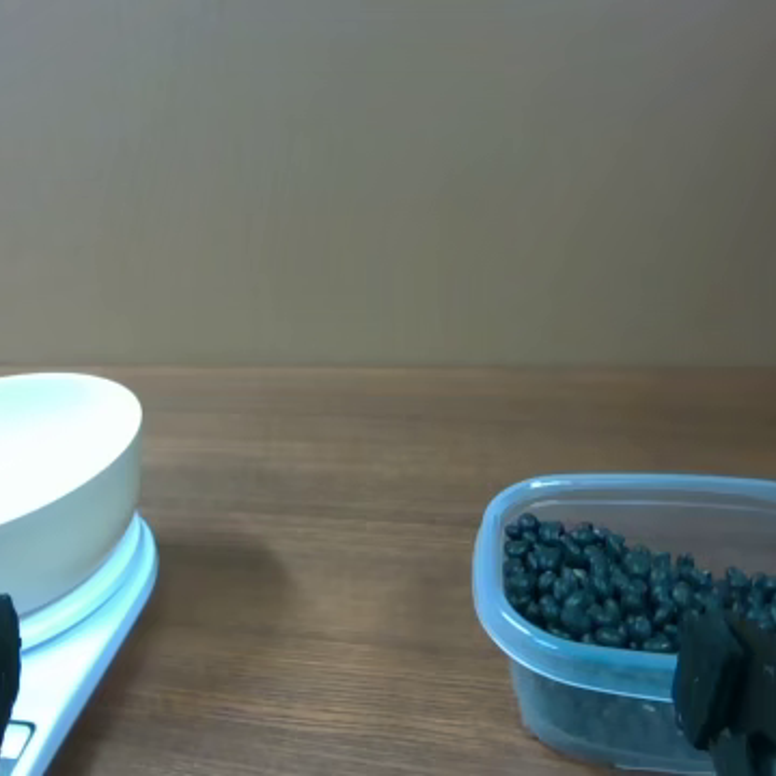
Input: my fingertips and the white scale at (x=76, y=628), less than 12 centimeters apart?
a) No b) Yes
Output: a) No
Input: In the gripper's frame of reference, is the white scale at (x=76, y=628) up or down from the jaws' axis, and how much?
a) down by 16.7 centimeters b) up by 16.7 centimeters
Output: a) down by 16.7 centimeters
